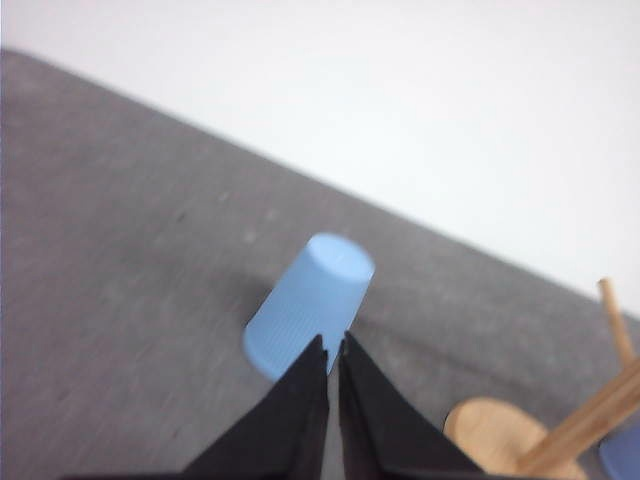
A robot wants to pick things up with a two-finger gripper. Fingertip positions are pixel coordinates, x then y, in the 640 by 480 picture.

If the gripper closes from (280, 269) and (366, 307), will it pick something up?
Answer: Yes

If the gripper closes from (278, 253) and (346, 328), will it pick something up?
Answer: Yes

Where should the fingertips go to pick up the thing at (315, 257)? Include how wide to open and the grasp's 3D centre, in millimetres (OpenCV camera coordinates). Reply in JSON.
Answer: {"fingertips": [[277, 261], [369, 314]], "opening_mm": 85, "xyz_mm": [-7, 39, 364]}

